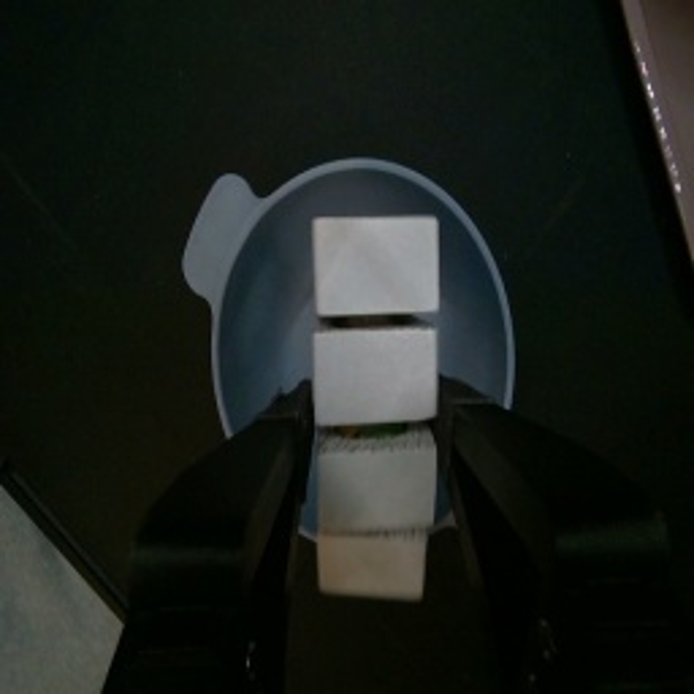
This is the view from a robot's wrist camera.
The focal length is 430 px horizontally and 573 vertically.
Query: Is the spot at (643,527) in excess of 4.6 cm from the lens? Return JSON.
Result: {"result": true}
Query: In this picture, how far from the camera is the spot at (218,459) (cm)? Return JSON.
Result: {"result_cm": 9.5}
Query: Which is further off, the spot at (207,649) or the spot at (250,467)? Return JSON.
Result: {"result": "spot at (250,467)"}
